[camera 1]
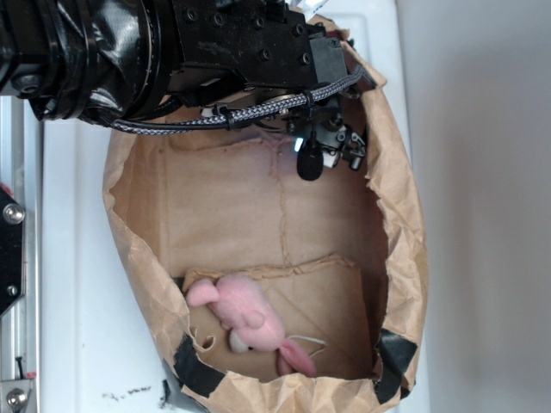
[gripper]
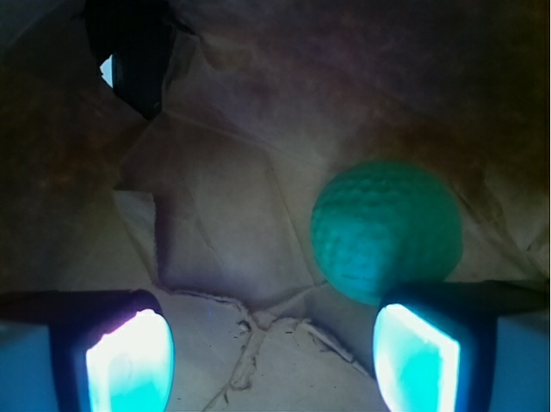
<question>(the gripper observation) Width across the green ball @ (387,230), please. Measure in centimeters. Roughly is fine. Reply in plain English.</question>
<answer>Maybe 4 centimeters.</answer>
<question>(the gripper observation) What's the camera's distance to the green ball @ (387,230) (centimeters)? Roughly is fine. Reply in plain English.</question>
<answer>Roughly 6 centimeters.</answer>
